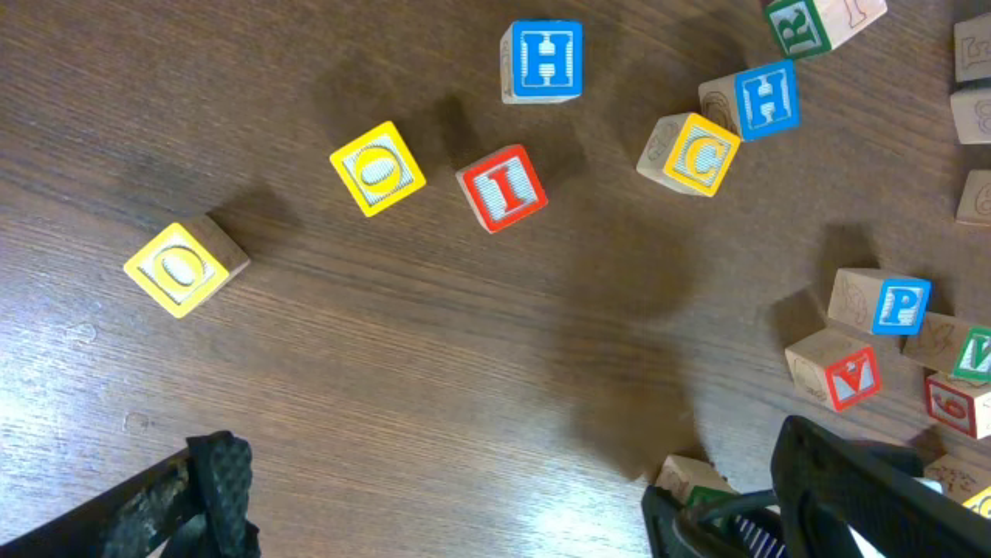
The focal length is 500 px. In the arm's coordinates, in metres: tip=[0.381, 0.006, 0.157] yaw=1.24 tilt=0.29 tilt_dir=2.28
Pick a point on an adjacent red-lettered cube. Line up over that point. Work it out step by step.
Adjacent red-lettered cube: at (500, 183)
Going straight down, the gripper lands at: (445, 279)
Gap right in the picture ≈ 0.023 m
Gap up in the picture ≈ 0.049 m
Picture right, in the arm's axes = (cos(yaw), sin(yaw)) = (cos(1.24), sin(1.24)) = (0.325, 0.946)
Picture up, in the arm's axes = (-sin(yaw), cos(yaw)) = (-0.946, 0.325)
Move = gap right × picture right + gap up × picture up = 0.023 × (0.325, 0.946) + 0.049 × (-0.946, 0.325) = (-0.039, 0.038) m
New position = tip + move = (0.381, 0.006) + (-0.039, 0.038) = (0.342, 0.044) m
Distance to move = √((-0.039)² + 0.038²) = 0.054 m
Lined up before moving (within 0.02 m)? 0.054 ≥ 0.02, so no
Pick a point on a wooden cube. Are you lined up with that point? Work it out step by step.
Wooden cube: at (191, 258)
Going straight down, the gripper lands at: (445, 279)
Gap right in the picture ≈ -0.107 m
Gap up in the picture ≈ 0.018 m
Picture right, in the arm's axes = (cos(yaw), sin(yaw)) = (cos(1.24), sin(1.24)) = (0.325, 0.946)
Picture up, in the arm's axes = (-sin(yaw), cos(yaw)) = (-0.946, 0.325)
Move = gap right × picture right + gap up × picture up = -0.107 × (0.325, 0.946) + 0.018 × (-0.946, 0.325) = (-0.052, -0.095) m
New position = tip + move = (0.381, 0.006) + (-0.052, -0.095) = (0.329, -0.089) m
Distance to move = √((-0.052)² + (-0.095)²) = 0.108 m
Lined up (within 0.02 m)? 0.108 ≥ 0.02, so no
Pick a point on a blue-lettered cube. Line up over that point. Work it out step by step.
Blue-lettered cube: at (542, 47)
Going straight down, the gripper lands at: (445, 279)
Gap right in the picture ≈ 0.040 m
Gap up in the picture ≈ 0.105 m
Picture right, in the arm's axes = (cos(yaw), sin(yaw)) = (cos(1.24), sin(1.24)) = (0.325, 0.946)
Picture up, in the arm's axes = (-sin(yaw), cos(yaw)) = (-0.946, 0.325)
Move = gap right × picture right + gap up × picture up = 0.040 × (0.325, 0.946) + 0.105 × (-0.946, 0.325) = (-0.086, 0.072) m
New position = tip + move = (0.381, 0.006) + (-0.086, 0.072) = (0.295, 0.078) m
Distance to move = √((-0.086)² + 0.072²) = 0.112 m
Lined up before moving (within 0.02 m)? 0.112 ≥ 0.02, so no
